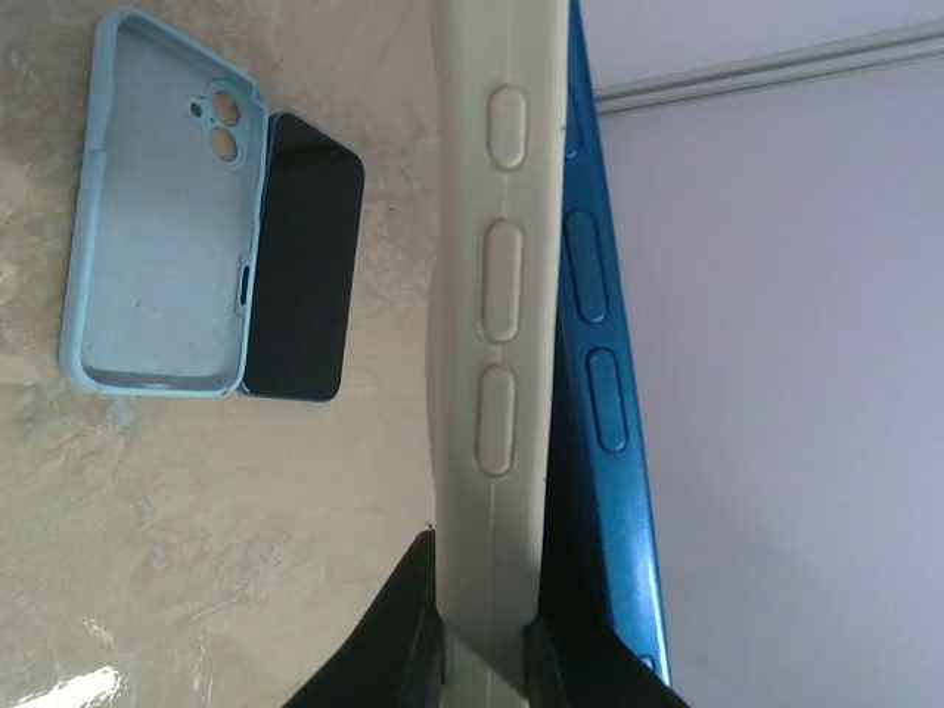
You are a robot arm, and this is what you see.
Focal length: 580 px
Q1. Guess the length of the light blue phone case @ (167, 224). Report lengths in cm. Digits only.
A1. 15.2

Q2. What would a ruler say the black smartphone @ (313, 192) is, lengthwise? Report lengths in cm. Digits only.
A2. 14.4

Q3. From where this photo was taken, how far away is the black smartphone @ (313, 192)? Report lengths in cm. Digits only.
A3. 31.0

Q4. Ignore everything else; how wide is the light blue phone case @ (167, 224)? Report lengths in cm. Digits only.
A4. 7.8

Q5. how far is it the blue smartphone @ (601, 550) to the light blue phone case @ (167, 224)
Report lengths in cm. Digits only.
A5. 24.0

